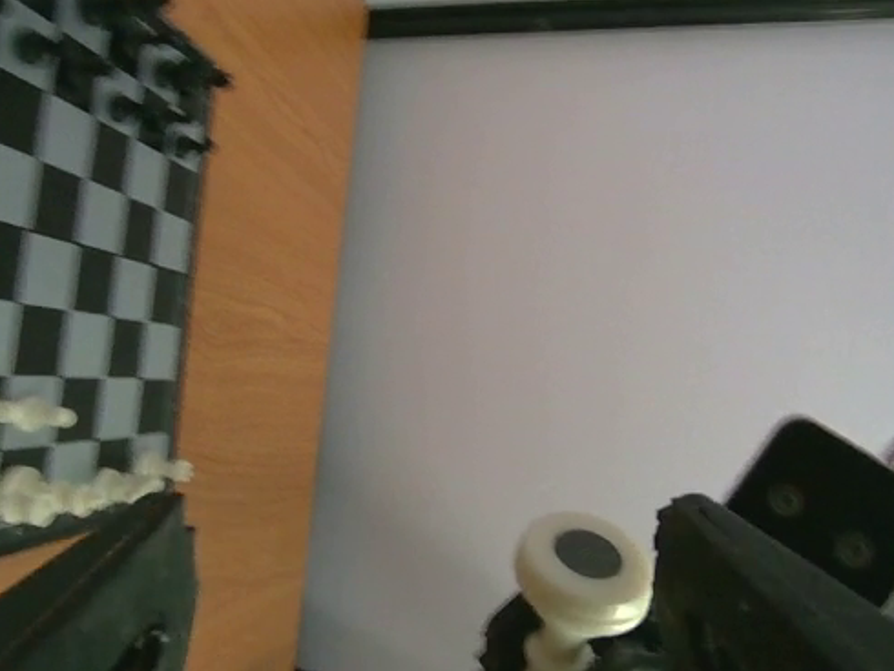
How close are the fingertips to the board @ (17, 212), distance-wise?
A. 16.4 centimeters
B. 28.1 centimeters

B.

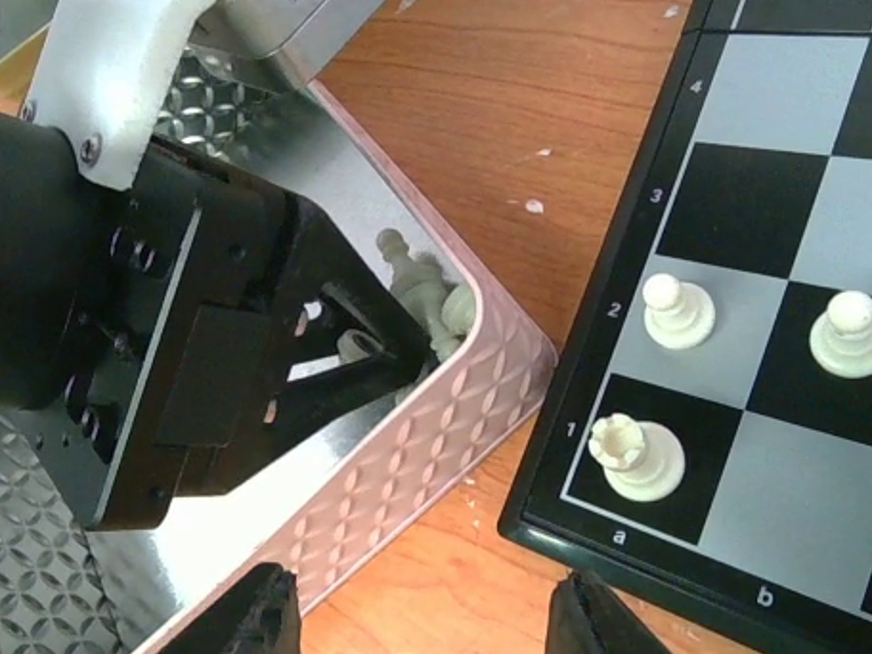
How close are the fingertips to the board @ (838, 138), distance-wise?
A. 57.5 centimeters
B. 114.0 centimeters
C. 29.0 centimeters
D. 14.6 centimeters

D.

